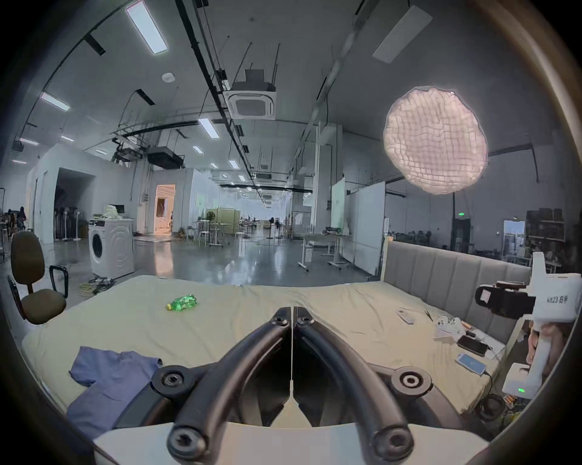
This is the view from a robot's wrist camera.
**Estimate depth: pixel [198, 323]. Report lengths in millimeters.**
Estimated at 610 mm.

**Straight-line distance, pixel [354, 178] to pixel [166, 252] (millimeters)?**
About 7759 mm apart.

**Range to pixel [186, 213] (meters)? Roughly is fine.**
6.14 m or so.

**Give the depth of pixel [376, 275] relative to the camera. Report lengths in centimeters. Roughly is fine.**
It's about 288 cm away.

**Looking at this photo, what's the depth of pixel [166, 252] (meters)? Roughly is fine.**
About 3.83 m.

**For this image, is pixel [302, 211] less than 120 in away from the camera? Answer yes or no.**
no

